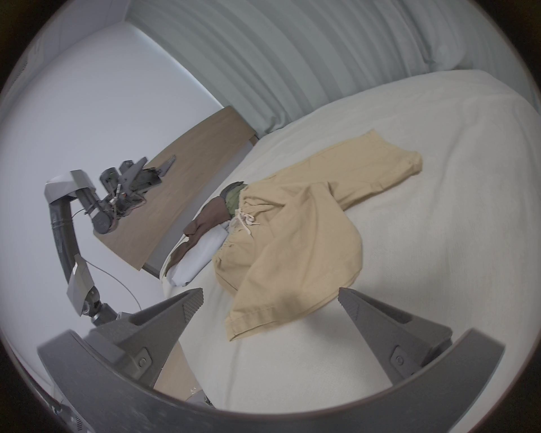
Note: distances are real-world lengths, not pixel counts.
The Euclidean distance from the point at (307, 247) to the point at (361, 284) measures 0.086 meters.
Comparing the point at (361, 284) with the point at (307, 247), the nearer to the camera is the point at (361, 284).
The Euclidean distance from the point at (247, 115) to the point at (232, 86) measures 0.299 meters.
The depth at the point at (236, 121) is 1.210 meters.
Of the point at (247, 115) and the point at (398, 166), the lower depth value goes to the point at (398, 166).
The point at (179, 189) has a depth from the camera of 0.890 meters.
